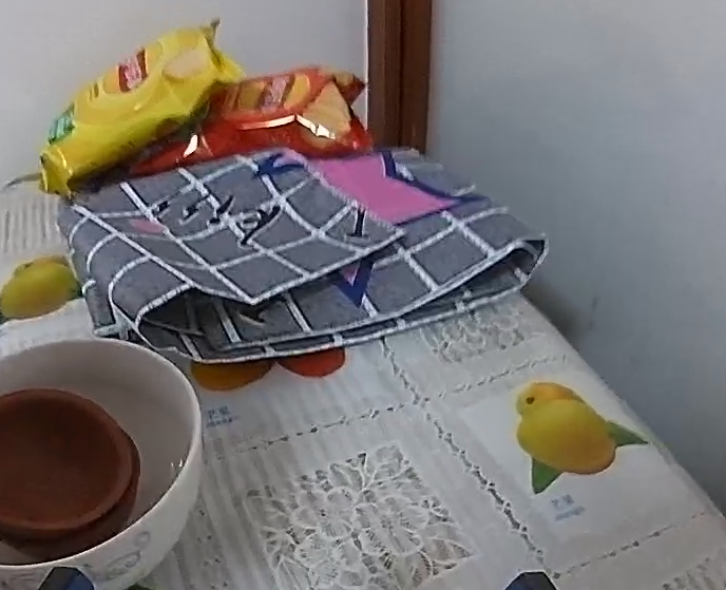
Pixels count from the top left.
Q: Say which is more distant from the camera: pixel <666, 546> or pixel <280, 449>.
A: Pixel <280, 449>
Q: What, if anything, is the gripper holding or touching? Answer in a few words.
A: Nothing that can be seen.
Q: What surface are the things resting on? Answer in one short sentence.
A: They are on a table covered with a white lace-patterned tablecloth printed with fruit.
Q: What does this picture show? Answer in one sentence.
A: A folded grey checked cloth lies near two shiny snack bags, one yellow and one red, with a brown bowl sitting inside a white bowl in the foreground.
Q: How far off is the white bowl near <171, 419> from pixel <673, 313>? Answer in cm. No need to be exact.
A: Approximately 36 cm
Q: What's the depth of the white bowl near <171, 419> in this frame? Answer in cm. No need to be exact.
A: Approximately 25 cm
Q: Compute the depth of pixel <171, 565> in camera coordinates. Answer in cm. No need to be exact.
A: Approximately 24 cm
